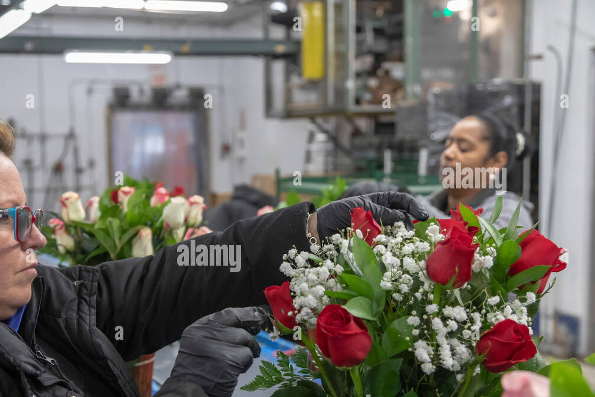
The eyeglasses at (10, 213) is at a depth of 117 cm.
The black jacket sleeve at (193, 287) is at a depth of 132 cm.
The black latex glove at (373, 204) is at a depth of 119 cm.
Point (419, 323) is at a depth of 93 cm.
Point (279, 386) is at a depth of 102 cm.
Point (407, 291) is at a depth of 96 cm.
